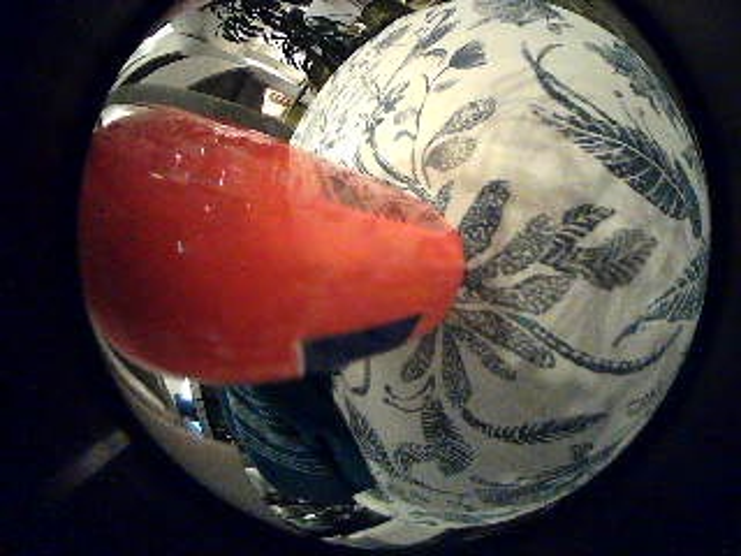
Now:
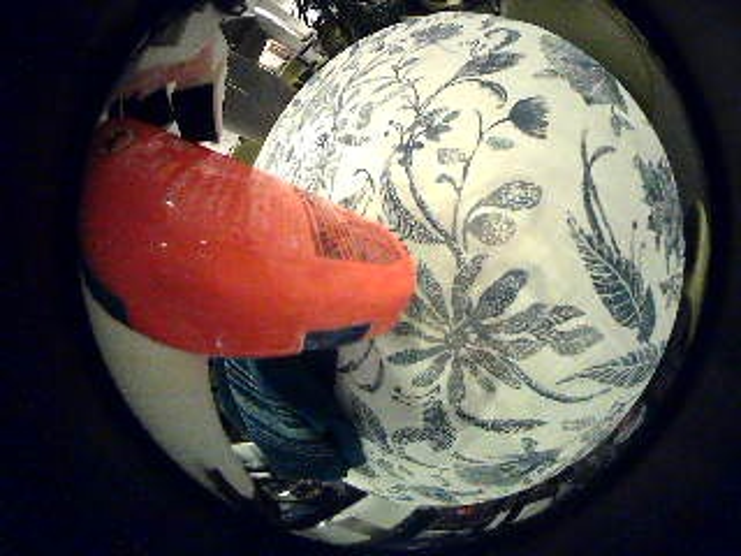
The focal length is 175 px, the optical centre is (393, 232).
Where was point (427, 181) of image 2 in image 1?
[387, 144]
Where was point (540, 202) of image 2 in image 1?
[496, 110]
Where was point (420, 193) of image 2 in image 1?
[382, 156]
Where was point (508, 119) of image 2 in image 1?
[449, 66]
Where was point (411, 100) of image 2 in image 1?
[373, 92]
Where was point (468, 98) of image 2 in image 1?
[415, 69]
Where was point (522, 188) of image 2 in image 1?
[473, 107]
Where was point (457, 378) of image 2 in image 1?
[453, 362]
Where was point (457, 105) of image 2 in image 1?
[407, 78]
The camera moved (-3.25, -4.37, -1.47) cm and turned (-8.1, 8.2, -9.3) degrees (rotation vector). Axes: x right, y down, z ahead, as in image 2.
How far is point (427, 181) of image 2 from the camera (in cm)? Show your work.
In image 1: (387, 144)
Lens distortion: small
Corrected for the turn = (387, 144) rotated by (8.1, -8.2, 9.3) degrees = (378, 107)
Disparity in y = 107 − 181 = -74 px
Pixels from centre = 107 − 232 = -125 px
Depth = (focal length × move down − pixels from centre × move ahead) ÷ disparity = (175 × (-4.37) − (-125) × (-1.47)) ÷ (-74) = (-764.75 − 183.75) ÷ (-74) = -948.5 ÷ (-74) = 12.8 cm
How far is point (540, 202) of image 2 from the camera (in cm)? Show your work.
In image 1: (496, 110)
Lens distortion: too large to triangulate
Depth by eye ≈ 7.9 cm
